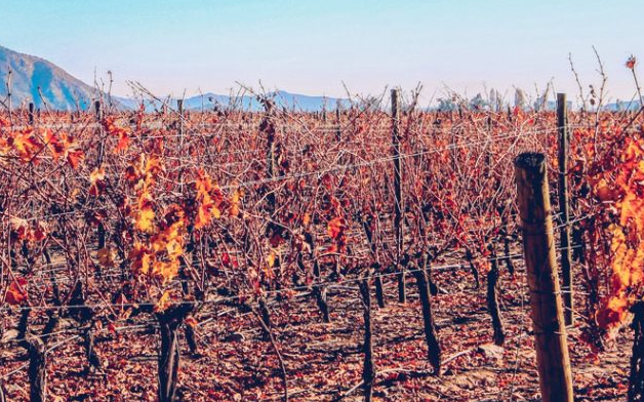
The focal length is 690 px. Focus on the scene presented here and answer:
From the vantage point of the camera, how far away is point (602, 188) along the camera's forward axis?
14.4ft

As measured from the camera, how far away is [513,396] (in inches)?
226

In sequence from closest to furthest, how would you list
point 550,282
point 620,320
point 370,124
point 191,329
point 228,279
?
point 550,282, point 620,320, point 228,279, point 191,329, point 370,124

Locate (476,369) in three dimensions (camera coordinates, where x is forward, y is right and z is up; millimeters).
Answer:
(6466, 1456, -1594)

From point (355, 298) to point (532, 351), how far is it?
2.90 metres

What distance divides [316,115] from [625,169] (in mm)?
12145

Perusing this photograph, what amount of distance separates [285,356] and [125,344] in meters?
1.85

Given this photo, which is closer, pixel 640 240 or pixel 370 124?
pixel 640 240

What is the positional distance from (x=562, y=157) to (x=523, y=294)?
2520 millimetres

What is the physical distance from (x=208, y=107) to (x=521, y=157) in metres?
7.18

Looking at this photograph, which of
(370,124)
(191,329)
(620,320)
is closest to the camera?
(620,320)

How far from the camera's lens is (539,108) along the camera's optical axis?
32.6ft

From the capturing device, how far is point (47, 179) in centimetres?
532

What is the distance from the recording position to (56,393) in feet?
20.1

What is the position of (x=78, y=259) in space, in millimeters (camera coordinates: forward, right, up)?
(5797, -2039, -496)

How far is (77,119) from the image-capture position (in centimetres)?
1152

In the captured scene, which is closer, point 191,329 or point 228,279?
point 228,279

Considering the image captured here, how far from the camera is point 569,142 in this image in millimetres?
9487

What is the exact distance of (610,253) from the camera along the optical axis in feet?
14.4

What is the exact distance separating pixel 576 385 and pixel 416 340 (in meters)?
1.92

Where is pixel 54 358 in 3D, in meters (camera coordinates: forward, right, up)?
(7.09, -2.74, -1.62)

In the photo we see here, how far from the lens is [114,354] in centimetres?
720
